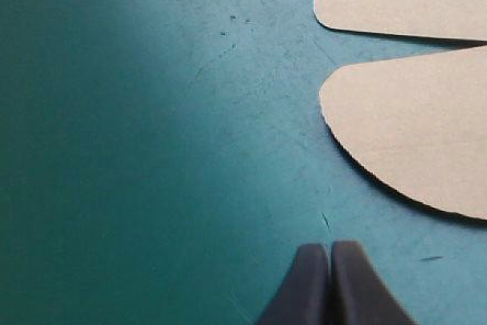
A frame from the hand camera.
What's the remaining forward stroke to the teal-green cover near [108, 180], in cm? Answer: 16.7
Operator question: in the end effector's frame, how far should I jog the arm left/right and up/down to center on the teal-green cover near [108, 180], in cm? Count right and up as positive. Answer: [-11.5, -5.2]
